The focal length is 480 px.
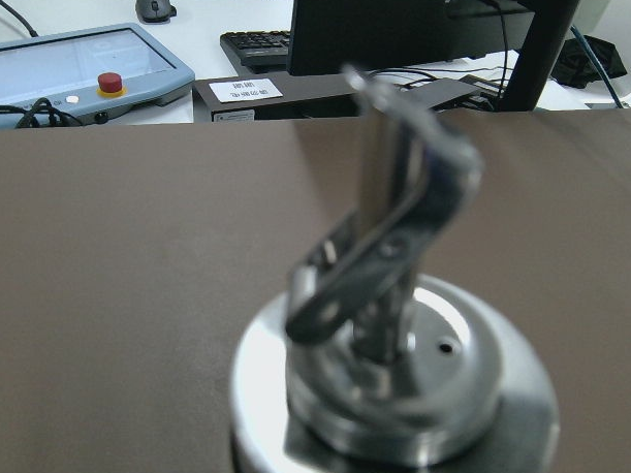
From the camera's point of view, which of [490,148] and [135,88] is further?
[135,88]

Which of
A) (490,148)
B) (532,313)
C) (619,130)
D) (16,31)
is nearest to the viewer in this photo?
(532,313)

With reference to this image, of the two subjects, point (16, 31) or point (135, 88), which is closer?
point (135, 88)

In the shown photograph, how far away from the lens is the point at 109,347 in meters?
0.268

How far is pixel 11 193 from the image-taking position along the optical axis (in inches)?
13.85

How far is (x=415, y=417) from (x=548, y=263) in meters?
0.241

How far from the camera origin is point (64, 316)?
0.916ft

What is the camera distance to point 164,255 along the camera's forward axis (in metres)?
0.325

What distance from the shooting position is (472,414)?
0.189 meters

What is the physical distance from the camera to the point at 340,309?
0.164 m

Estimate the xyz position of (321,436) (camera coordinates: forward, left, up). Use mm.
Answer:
(188, -2, -79)

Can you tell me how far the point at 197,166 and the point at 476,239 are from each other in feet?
0.775

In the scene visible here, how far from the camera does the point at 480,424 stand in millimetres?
190

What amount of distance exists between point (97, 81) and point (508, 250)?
521 millimetres

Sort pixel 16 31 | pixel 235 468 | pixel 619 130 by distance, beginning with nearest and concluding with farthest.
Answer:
1. pixel 235 468
2. pixel 619 130
3. pixel 16 31

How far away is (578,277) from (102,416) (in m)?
0.336

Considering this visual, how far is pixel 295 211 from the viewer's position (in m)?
0.376

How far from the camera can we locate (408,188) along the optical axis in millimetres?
150

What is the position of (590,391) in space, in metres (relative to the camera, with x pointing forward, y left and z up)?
(0.288, -0.166, -0.094)

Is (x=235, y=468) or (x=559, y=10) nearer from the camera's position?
(x=235, y=468)

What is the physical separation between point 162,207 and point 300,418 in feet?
0.727

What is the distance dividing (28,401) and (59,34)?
26.15 inches

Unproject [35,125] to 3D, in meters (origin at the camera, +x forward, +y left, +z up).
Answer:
(0.486, 0.286, 0.114)
